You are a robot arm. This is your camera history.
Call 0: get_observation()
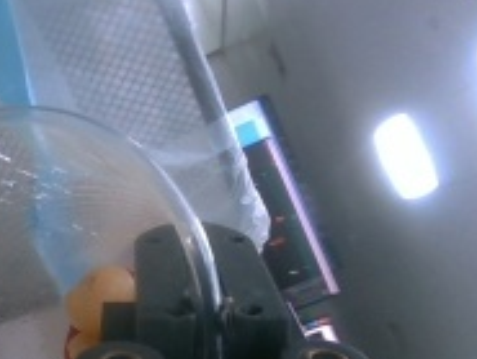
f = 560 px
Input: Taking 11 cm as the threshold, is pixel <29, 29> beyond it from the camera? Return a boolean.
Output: true
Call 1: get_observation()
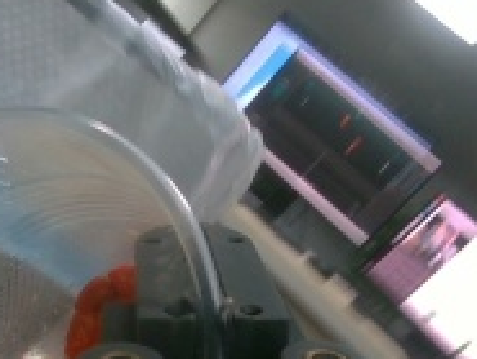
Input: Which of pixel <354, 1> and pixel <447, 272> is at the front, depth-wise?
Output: pixel <447, 272>
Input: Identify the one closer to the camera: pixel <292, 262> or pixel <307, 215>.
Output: pixel <292, 262>
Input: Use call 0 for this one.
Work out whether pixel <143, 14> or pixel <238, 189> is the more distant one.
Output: pixel <238, 189>
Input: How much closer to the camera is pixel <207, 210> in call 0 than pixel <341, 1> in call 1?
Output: 216.2 cm
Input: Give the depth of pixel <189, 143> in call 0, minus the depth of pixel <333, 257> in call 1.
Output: -177.4 cm
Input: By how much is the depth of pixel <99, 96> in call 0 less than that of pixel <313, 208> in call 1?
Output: 182.1 cm
